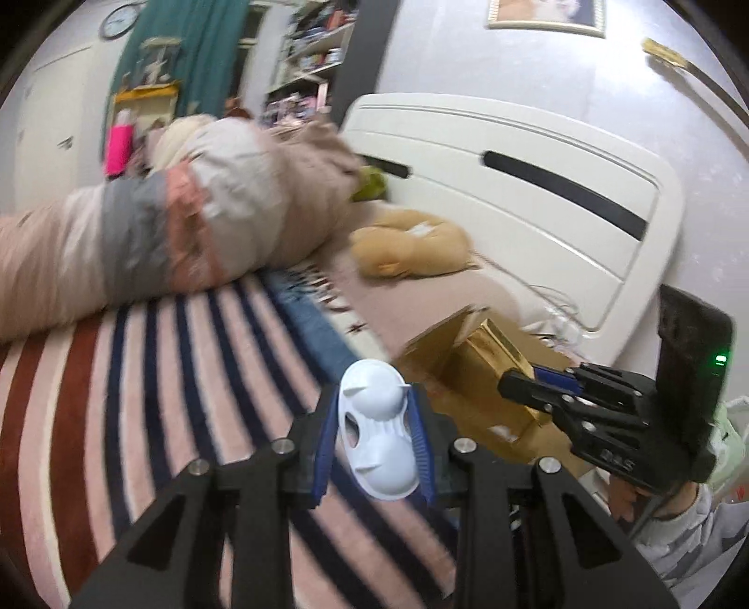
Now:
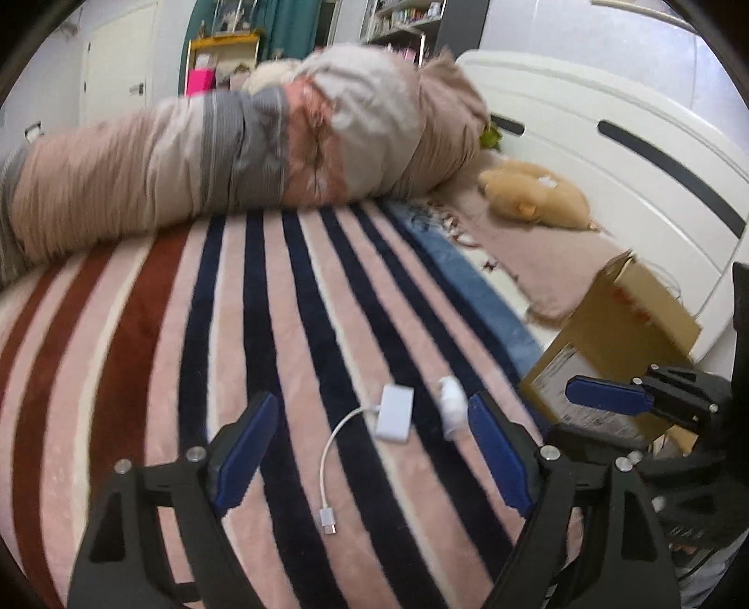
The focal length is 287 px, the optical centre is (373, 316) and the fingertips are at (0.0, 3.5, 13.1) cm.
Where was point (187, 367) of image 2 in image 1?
[109, 448]
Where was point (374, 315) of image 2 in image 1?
[240, 395]
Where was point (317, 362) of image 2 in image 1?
[197, 439]
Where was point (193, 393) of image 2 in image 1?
[115, 469]
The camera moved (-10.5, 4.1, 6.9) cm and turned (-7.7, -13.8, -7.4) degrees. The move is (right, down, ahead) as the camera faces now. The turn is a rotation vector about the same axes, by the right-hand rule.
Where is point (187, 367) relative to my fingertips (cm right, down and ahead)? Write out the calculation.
In image 1: (109, 448)
Lens distortion: too large to triangulate
Estimated depth ≈ 23.8 cm
Right of the camera ≈ -18.4 cm
Down from the camera ≈ 5.0 cm
Offset = (right, down, depth) − fingertips = (-18.4, 5.0, 23.8) − (0.0, 3.5, 13.1) = (-18.4, 1.5, 10.7) cm
Between the fingers? no
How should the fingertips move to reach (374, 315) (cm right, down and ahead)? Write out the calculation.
In image 1: (240, 395)
Lens distortion: too large to triangulate
Estimated depth ≈ 34.1 cm
Right of the camera = (x − centre x) × depth / focal length = (374 − 373) × 34.1 / 287 = 0.1 cm
Down from the camera = (y − centre y) × depth / focal length = (315 − 316) × 34.1 / 287 = -0.1 cm
Offset = (right, down, depth) − fingertips = (0.1, -0.1, 34.1) − (0.0, 3.5, 13.1) = (0.1, -3.6, 21.0) cm
Between the fingers? no
